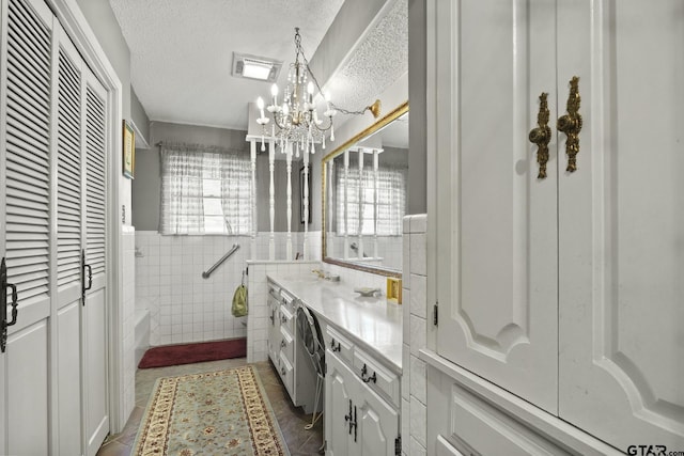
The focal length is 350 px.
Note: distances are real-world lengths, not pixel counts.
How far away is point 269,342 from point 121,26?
8.98 feet

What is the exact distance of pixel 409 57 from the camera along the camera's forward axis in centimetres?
121

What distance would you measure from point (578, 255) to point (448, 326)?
16.8 inches

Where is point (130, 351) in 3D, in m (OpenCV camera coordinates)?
(-1.48, 0.87, 2.49)

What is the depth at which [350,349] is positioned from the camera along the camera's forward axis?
1.54 m

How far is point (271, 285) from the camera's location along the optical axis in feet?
10.9

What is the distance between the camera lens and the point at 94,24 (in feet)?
6.11

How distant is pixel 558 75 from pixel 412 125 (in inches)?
21.5

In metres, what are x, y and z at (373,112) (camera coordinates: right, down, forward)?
(0.23, -0.85, 2.61)

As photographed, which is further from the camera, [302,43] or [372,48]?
[302,43]

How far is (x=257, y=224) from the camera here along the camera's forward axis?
14.9ft

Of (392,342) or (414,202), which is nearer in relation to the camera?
(414,202)

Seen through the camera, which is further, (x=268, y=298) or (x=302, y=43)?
(x=268, y=298)

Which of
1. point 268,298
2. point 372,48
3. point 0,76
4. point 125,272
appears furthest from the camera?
point 268,298

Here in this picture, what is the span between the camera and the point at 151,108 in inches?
151

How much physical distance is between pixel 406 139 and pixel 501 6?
1.51 metres

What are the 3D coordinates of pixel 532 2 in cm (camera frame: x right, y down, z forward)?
(39, -46, 72)

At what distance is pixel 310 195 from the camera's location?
4320 mm

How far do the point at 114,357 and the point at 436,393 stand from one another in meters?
2.08

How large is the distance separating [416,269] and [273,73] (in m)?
2.46

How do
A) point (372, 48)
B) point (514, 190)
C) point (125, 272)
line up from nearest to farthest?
1. point (514, 190)
2. point (372, 48)
3. point (125, 272)

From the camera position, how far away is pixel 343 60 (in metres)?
2.15

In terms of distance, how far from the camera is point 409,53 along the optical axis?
1.21 meters
